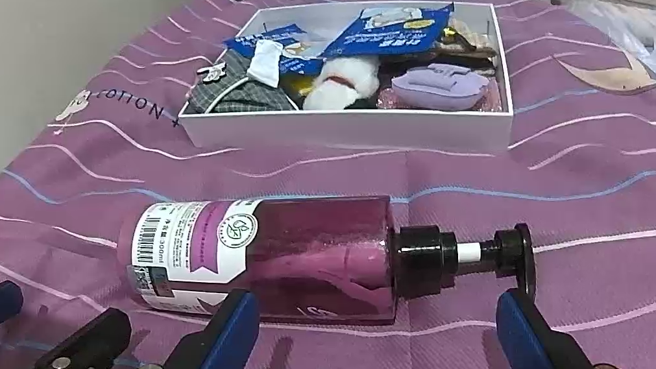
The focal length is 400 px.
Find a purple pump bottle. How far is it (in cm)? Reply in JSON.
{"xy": [318, 261], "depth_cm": 15.2}
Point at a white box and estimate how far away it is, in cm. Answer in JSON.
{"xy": [336, 129], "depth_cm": 28.5}
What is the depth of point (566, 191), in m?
0.213
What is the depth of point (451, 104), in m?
0.258
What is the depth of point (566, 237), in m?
0.180
